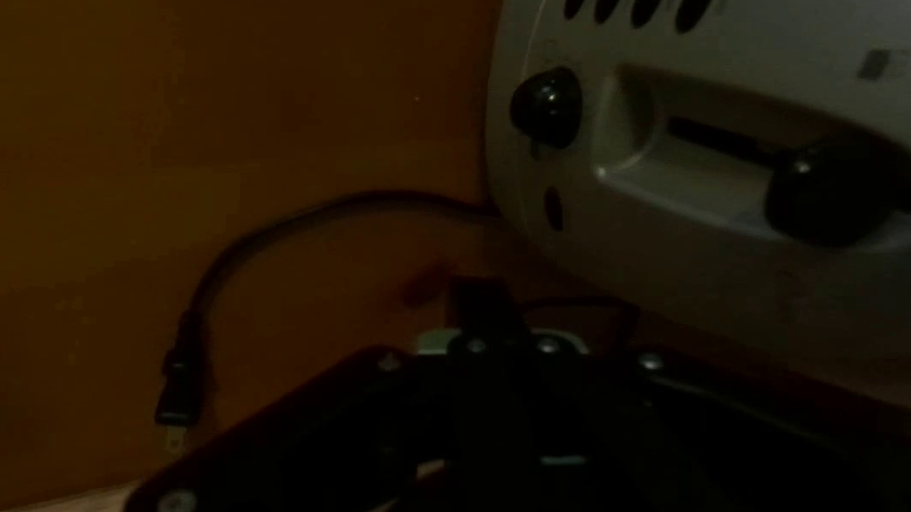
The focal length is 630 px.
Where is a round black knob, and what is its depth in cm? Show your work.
Pixel: (547, 98)
Edge pixels: (535, 139), (562, 67)
Size in the image = sqrt((562 - 535)**2 + (139 - 67)**2) = 77 px
Actual size ~ 2.4 cm
Depth = focal length * actual size / size in the image = 630 * 2.4 / 77 = 19.6 cm
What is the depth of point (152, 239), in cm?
25.3
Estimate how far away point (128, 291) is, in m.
0.260
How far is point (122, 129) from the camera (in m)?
0.232
